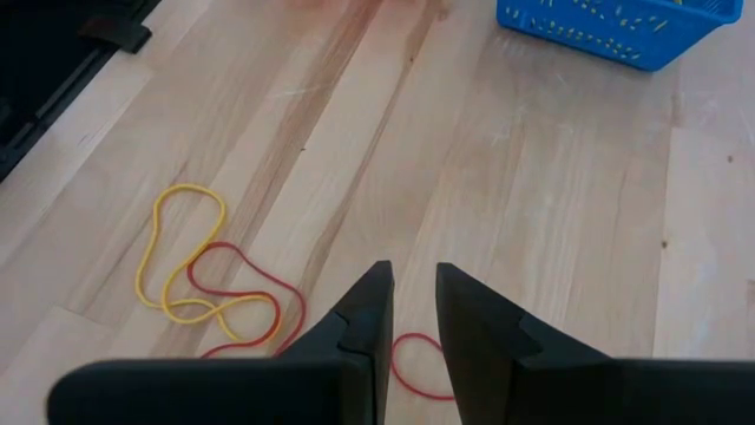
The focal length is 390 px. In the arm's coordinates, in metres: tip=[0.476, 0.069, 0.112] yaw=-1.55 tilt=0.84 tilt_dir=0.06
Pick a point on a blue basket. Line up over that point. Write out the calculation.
Blue basket: at (638, 33)
Spot straight below the gripper: (408, 345)
Gap right in the image ≈ 0.161 m
Gap up in the image ≈ 0.193 m
Image right, in the arm's axes = (cos(yaw), sin(yaw)) = (cos(-1.55), sin(-1.55)) = (0.021, -1.000)
Image up, in the arm's axes = (-sin(yaw), cos(yaw)) = (1.000, 0.021)
Move = gap right × image right + gap up × image up = 0.161 × (0.021, -1.000) + 0.193 × (1.000, 0.021) = (0.196, -0.157) m
New position = tip + move = (0.476, 0.069) + (0.196, -0.157) = (0.672, -0.088) m
Distance to move = √(0.196² + (-0.157)²) = 0.251 m
Lined up already (within 0.02 m)? 0.251 ≥ 0.02, so no
